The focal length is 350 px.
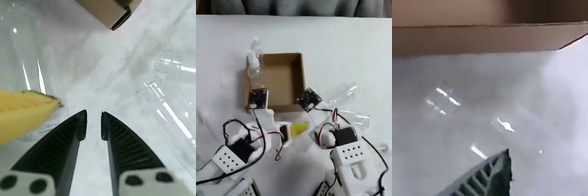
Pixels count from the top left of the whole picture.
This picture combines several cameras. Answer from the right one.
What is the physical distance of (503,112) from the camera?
17.7 centimetres

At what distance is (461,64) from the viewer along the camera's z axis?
17.0 centimetres

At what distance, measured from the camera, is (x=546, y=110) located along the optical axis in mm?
185

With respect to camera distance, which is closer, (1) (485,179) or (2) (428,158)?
(1) (485,179)

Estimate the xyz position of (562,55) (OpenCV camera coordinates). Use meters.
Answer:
(0.039, -0.023, 0.187)

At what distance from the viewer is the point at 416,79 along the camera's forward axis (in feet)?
0.536

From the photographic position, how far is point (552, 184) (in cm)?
18.6

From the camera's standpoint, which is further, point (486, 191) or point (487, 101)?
point (487, 101)

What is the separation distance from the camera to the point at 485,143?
17.4 cm

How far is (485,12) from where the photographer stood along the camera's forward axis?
0.574ft

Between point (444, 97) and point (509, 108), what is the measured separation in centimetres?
3.3

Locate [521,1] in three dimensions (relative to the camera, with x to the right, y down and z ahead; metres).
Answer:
(0.017, -0.050, 0.182)

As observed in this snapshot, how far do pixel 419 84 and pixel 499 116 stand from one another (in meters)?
0.041

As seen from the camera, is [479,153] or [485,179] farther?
[479,153]

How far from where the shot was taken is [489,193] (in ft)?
0.339

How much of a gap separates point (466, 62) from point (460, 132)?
34 millimetres

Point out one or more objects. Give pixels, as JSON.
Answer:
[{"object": "clear plastic bottle", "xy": [518, 154]}]
